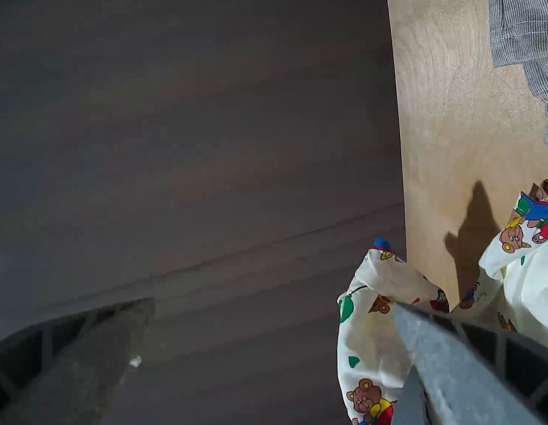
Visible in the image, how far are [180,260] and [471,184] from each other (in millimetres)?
867

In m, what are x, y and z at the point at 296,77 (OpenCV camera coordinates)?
(0.054, -0.329, 0.854)

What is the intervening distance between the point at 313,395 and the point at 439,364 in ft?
5.021

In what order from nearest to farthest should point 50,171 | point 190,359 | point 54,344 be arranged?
1. point 54,344
2. point 50,171
3. point 190,359

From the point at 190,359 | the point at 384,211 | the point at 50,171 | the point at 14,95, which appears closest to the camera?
the point at 14,95

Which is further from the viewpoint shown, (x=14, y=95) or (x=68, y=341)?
(x=14, y=95)

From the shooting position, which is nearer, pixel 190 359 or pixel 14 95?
pixel 14 95

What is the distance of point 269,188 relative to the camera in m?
0.984

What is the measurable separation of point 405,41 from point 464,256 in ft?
0.780

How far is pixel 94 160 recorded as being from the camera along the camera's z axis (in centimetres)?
85.8

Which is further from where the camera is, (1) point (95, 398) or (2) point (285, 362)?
(2) point (285, 362)

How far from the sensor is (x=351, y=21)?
0.814 m

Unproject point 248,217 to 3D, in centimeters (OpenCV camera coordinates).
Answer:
(-7.3, 1.5, 101.5)

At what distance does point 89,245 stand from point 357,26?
91.2 centimetres

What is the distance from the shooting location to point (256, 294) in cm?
114.8

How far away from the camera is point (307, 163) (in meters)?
0.969

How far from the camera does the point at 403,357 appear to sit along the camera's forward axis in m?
0.278

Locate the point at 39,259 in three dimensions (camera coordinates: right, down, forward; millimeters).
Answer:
(-669, 136, 962)

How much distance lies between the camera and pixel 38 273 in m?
0.983

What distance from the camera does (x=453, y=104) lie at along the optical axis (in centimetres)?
31.3

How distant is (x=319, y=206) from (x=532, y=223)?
828 millimetres

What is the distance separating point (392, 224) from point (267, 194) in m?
0.421

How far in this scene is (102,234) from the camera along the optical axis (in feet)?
3.143
